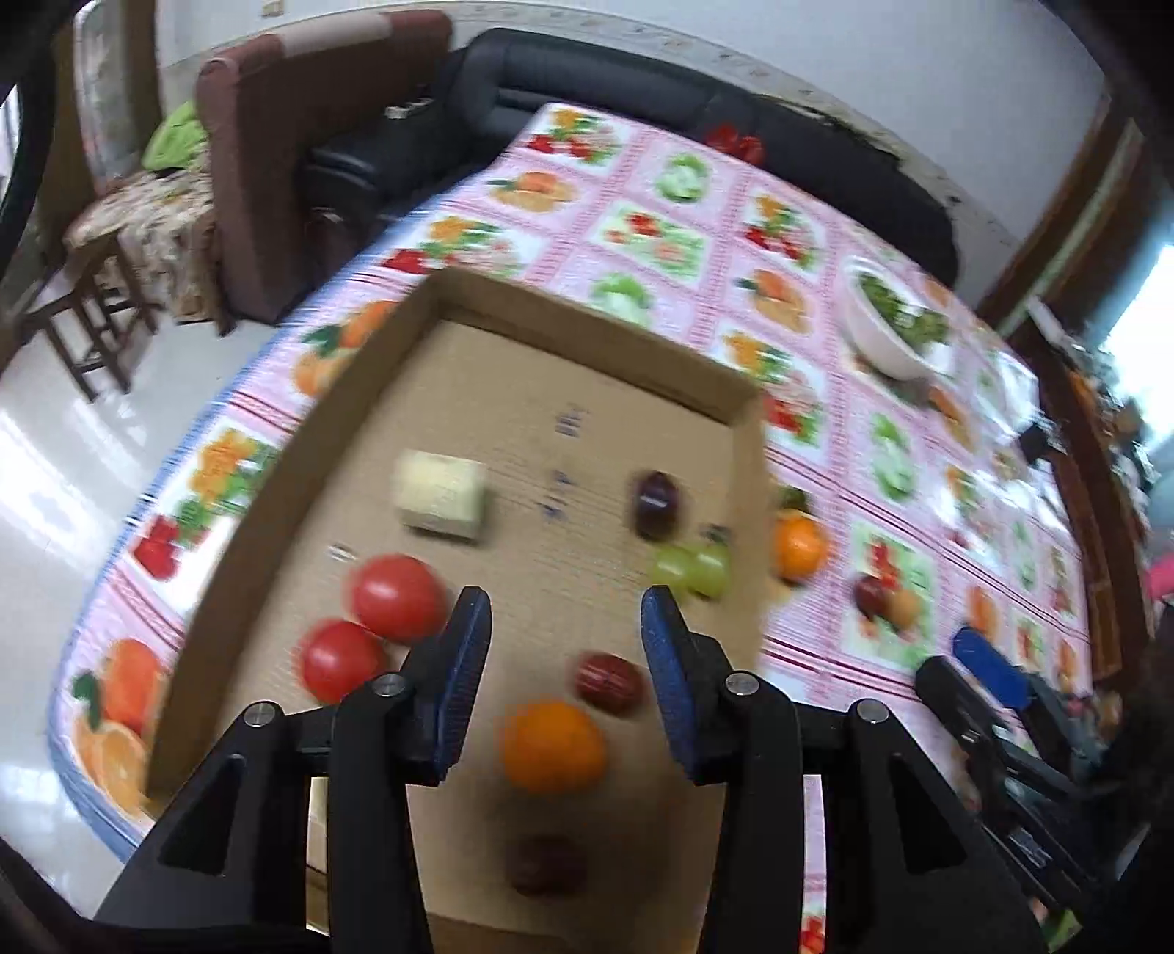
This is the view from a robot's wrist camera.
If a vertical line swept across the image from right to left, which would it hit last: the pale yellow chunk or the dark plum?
the pale yellow chunk
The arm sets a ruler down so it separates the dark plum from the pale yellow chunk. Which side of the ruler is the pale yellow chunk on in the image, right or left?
left
